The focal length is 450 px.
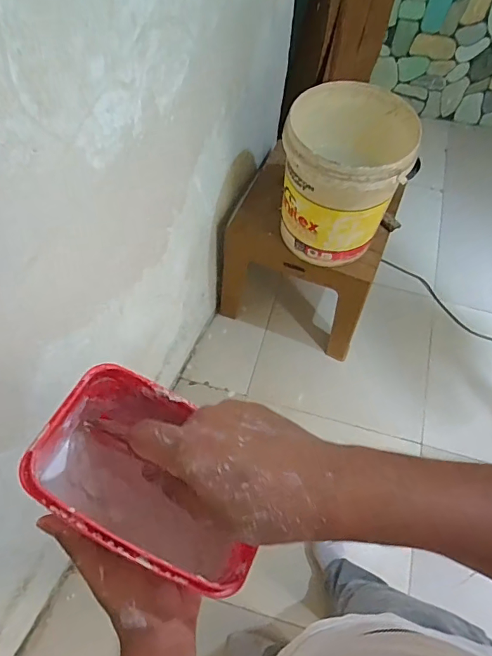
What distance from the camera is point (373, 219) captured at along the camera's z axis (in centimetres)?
115.3

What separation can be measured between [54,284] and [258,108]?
905mm

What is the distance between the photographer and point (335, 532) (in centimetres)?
23.8

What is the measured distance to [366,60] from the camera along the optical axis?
1.80 meters

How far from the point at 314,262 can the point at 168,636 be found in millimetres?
1088

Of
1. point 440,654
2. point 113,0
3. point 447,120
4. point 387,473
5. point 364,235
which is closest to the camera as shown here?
point 387,473

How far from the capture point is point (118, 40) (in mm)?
649

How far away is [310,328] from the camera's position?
1.72 m

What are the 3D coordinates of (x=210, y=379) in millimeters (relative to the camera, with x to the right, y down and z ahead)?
(-128, 184, 1616)

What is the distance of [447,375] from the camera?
1.59 metres

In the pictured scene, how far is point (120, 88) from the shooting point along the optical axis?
0.70m

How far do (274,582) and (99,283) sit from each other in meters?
1.00

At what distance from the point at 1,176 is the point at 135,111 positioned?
0.29m

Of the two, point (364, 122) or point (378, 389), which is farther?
point (378, 389)

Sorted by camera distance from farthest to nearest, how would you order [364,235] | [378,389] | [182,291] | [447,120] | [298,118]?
1. [447,120]
2. [378,389]
3. [182,291]
4. [364,235]
5. [298,118]

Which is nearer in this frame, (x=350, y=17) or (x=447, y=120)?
(x=350, y=17)

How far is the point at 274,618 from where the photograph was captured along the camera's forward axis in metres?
1.27

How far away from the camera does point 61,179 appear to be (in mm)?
660

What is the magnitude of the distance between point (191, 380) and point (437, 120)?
1.77 m

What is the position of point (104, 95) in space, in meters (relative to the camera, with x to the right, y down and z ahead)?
(-0.210, -0.346, 0.676)

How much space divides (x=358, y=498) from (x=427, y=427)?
149.0 cm

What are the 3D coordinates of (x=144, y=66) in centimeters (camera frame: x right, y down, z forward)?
(-16.4, -42.3, 73.3)

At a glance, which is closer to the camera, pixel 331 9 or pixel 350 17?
pixel 331 9
